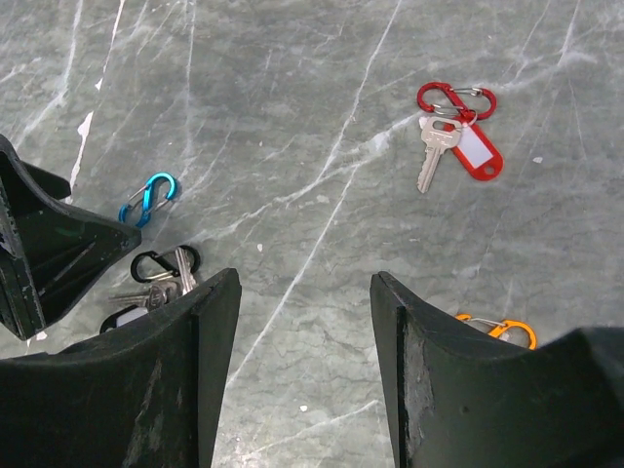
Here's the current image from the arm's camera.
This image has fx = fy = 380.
[request] I'm wondering how far the point at (358, 413) is from the point at (576, 279). [mm] A rough figure will do. Reply in plain English.
[reply] Just about 157 millimetres.
[request] Do you think the point at (358, 413) or the point at (291, 142) is closer to the camera? Reply in plain English.
[reply] The point at (358, 413).
[request] From where this photo was taken, how far away is the point at (329, 142) (mm)? A rough figure will do. Reply in plain English.
[reply] It's 270 millimetres away.
[request] i need the depth for the point at (225, 158)
[mm] A rough figure will do. Reply in plain English.
[reply] 281 millimetres, roughly.
[request] Would you say the point at (576, 279) or the point at (124, 367) is farther from the camera? Reply in plain English.
[reply] Farther: the point at (576, 279)
[request] How far from the camera would you say the point at (261, 85) is (mm)? A rough figure will do. Reply in plain English.
[reply] I'd estimate 286 millimetres.
[request] I'd like to know the distance between the point at (225, 158) and the point at (291, 142). [mm] A rough figure will do. Reply in plain English.
[reply] That's roughly 50 millimetres.
[request] how far between the point at (261, 85) and the point at (329, 142)
[mm] A rough figure will do. Reply in plain English.
[reply] It's about 70 millimetres.
